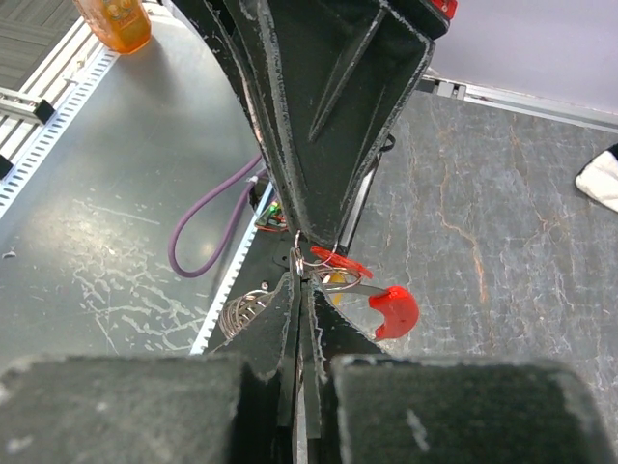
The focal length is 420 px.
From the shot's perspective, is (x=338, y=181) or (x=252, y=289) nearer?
(x=338, y=181)

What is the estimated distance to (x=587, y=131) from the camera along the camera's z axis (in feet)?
1.857

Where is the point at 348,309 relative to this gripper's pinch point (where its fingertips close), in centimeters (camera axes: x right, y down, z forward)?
(4.8, 7.3, 33.5)

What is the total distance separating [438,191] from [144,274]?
1.275 feet

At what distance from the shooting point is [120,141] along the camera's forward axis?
61.1 centimetres

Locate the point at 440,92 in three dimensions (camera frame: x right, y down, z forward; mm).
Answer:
(200, -212, 634)

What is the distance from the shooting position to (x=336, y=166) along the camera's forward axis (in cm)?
14.5

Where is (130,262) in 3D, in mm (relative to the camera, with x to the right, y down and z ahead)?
(-226, 38, 525)

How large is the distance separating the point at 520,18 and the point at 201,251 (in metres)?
0.525

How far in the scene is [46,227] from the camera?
55.4cm

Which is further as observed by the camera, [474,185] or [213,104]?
[213,104]

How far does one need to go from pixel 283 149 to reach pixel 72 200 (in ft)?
1.762

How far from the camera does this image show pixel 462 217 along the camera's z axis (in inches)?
20.65

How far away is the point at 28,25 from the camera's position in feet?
6.633

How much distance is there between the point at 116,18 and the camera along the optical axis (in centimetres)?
62.8

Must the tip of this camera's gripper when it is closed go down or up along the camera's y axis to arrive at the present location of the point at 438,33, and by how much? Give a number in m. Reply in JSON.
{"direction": "up", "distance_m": 0.086}

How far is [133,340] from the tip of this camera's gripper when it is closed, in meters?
0.404

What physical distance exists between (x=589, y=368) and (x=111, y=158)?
25.74 inches

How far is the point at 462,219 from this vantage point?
52.4cm

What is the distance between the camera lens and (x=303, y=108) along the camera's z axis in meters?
0.137

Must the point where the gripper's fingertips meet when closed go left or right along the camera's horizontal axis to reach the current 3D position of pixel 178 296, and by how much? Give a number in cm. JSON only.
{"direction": "left", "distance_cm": 15.5}

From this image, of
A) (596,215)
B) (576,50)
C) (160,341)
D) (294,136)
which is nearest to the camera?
(294,136)

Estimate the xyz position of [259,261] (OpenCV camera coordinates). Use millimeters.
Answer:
(-61, 36, 511)

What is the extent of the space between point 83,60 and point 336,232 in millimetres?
724

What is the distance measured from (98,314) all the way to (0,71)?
200.7cm

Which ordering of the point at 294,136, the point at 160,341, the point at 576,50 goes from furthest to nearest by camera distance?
the point at 576,50
the point at 160,341
the point at 294,136

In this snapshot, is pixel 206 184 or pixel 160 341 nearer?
pixel 160 341
